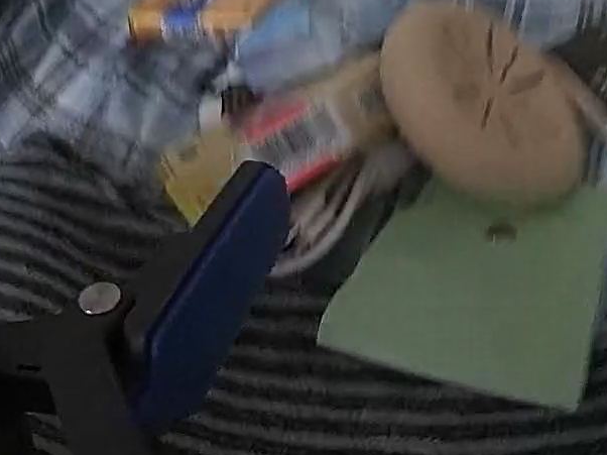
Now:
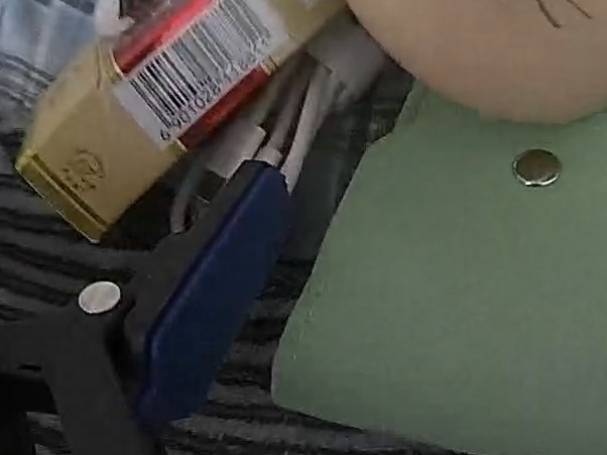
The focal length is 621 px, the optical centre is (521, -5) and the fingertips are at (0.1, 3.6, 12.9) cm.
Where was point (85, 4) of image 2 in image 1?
[185, 103]
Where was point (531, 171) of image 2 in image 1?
[496, 238]
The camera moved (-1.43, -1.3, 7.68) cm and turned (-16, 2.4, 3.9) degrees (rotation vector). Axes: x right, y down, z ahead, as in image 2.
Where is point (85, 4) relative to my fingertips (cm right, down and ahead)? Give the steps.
In image 1: (185, 103)
Lens distortion: too large to triangulate
Depth by eye ≈ 17.8 cm
Right of the camera ≈ -15.2 cm
Down from the camera ≈ 0.3 cm
Offset = (right, down, depth) - fingertips = (-15.2, 0.3, 17.8) - (0.1, 3.6, 12.9) = (-15.3, -3.3, 4.9) cm
Between the fingers? no
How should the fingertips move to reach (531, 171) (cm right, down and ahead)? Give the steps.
In image 1: (496, 238)
Lens distortion: too large to triangulate
Depth by eye ≈ 11.7 cm
Right of the camera = (x - centre x) * depth / focal length = (531 - 521) * 11.7 / 621 = 0.2 cm
Down from the camera = (y - centre y) * depth / focal length = (171 - (-5)) * 11.7 / 621 = 3.3 cm
Offset = (right, down, depth) - fingertips = (0.2, 3.3, 11.7) - (0.1, 3.6, 12.9) = (0.1, -0.3, -1.2) cm
Between the fingers? yes
